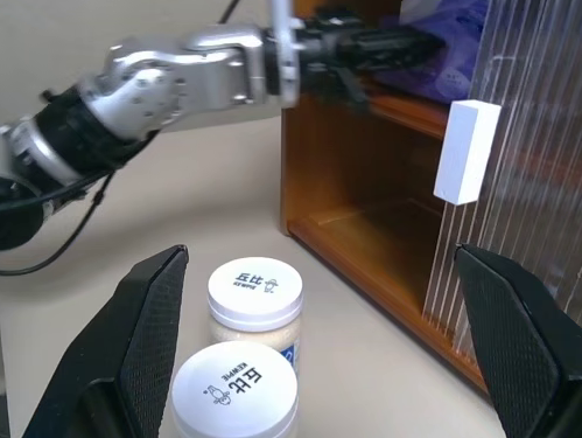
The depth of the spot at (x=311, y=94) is 338 mm.
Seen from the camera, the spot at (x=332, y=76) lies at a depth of 321 mm.
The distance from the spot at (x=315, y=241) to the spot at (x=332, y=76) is 158 mm.
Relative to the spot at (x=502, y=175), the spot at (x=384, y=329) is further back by 111 mm.
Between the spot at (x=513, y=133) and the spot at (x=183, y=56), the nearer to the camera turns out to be the spot at (x=513, y=133).
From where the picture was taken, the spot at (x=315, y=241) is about 424 mm away.
